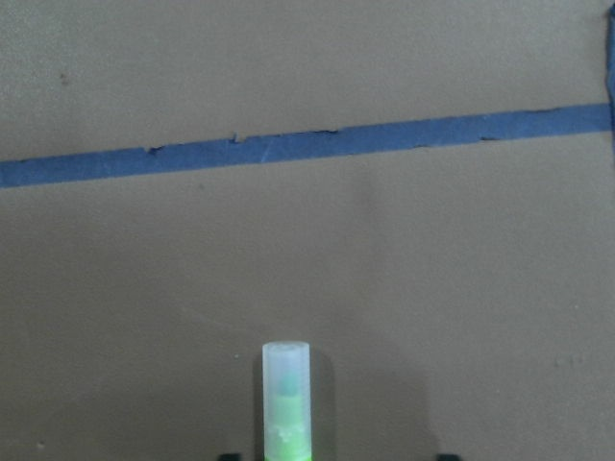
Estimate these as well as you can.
The scene depth at the point at (144, 346) is 6 inches.
The scene depth at the point at (297, 171) is 6 inches.
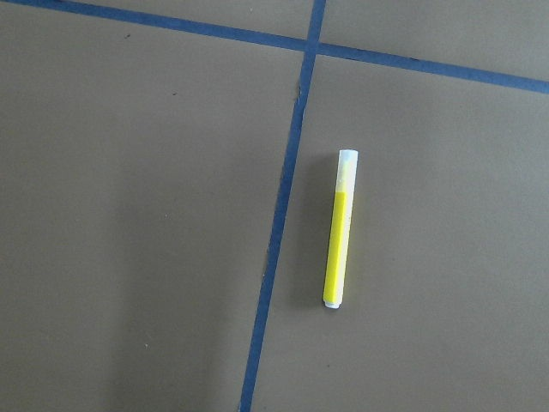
The scene depth at the point at (119, 15) is 14 inches.
The scene depth at the point at (261, 37) is 13 inches.
